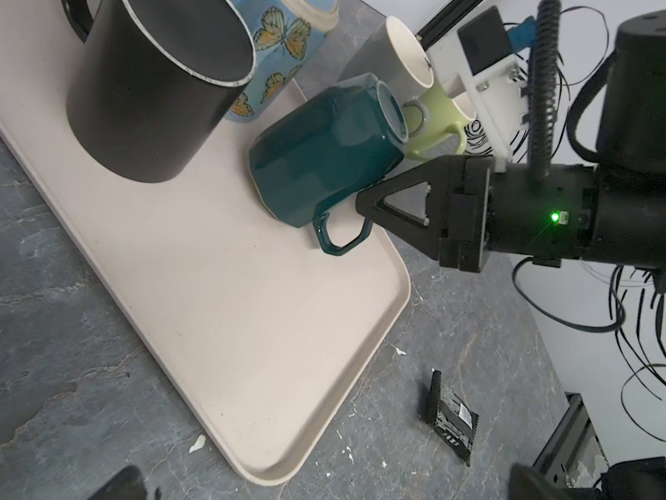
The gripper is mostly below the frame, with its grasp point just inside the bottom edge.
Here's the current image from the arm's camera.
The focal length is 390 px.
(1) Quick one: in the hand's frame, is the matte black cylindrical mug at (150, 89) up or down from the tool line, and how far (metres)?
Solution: Up 0.073 m.
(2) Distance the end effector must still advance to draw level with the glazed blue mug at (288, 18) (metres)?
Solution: Approximately 0.245 m.
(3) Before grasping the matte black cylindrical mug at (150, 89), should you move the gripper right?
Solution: No.
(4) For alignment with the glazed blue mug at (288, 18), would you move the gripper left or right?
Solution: Left.
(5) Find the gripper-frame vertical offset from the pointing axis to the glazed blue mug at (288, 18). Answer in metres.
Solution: Up 0.109 m.
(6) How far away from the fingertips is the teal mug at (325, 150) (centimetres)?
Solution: Approximately 23.3 cm.
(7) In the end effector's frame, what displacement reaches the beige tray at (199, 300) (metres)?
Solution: Left 0.084 m, down 0.050 m, forward 0.161 m.
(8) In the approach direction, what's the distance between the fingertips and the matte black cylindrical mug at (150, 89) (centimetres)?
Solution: Approximately 15.6 cm.
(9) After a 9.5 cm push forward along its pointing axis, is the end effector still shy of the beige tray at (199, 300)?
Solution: Yes.
